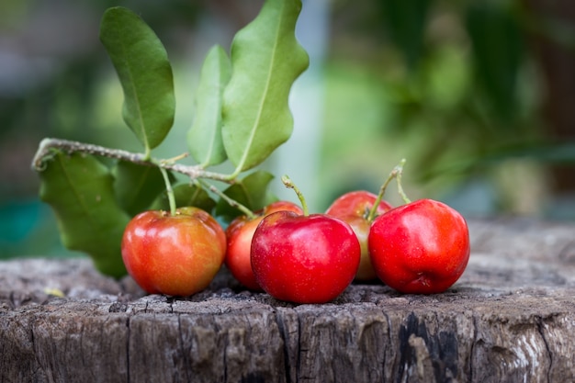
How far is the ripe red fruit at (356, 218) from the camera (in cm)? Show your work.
Edge pixels: (358, 190), (358, 280)
Actual size ≈ 2.0 cm
Size in pixels = 280 - 190 = 90 px
Focal length ≈ 1370 px
Depth = focal length * actual size / size in pixels = 1370 * 2.0 / 90 = 30.4 cm
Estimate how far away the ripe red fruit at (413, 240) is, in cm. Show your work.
Edge pixels: (368, 246), (470, 246)
Actual size ≈ 2.1 cm
Size in pixels = 470 - 368 = 102 px
Depth = focal length * actual size / size in pixels = 1370 * 2.1 / 102 = 28.2 cm
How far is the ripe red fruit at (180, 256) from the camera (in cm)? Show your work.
Edge pixels: (121, 251), (225, 251)
Actual size ≈ 2.2 cm
Size in pixels = 225 - 121 = 104 px
Depth = focal length * actual size / size in pixels = 1370 * 2.2 / 104 = 29.0 cm
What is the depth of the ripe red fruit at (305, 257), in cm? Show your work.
Edge pixels: (250, 257), (360, 257)
Actual size ≈ 2.2 cm
Size in pixels = 360 - 250 = 110 px
Depth = focal length * actual size / size in pixels = 1370 * 2.2 / 110 = 27.4 cm
